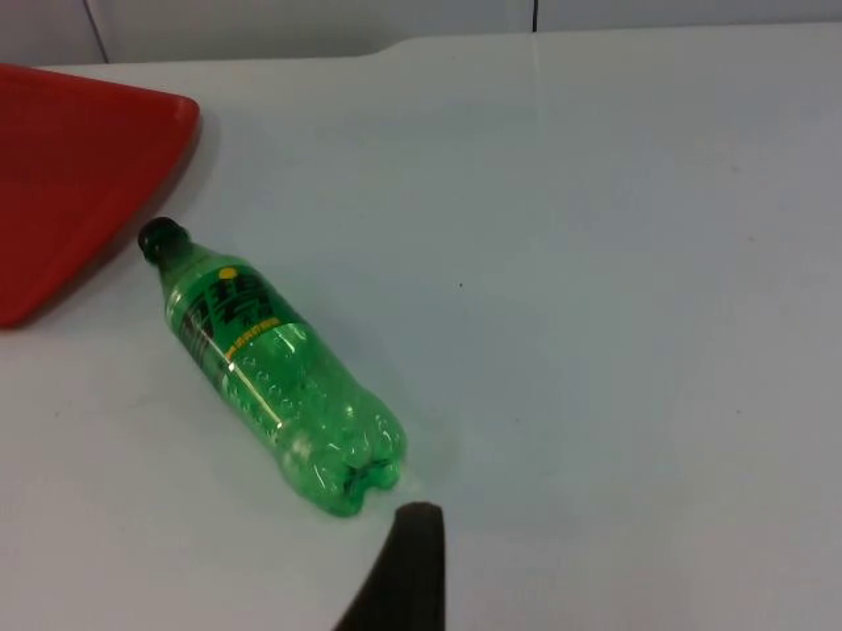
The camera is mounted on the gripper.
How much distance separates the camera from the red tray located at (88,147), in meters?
Close to 0.64 meters.
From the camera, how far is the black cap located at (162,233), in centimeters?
I'd say 52 centimeters.
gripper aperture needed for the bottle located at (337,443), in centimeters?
About 6 centimeters, judging by the image.
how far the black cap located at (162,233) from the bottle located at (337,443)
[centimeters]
21 centimeters or so.
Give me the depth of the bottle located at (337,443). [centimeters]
Estimated at 41 centimeters.
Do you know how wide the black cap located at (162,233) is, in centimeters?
I'd put it at 3 centimeters.
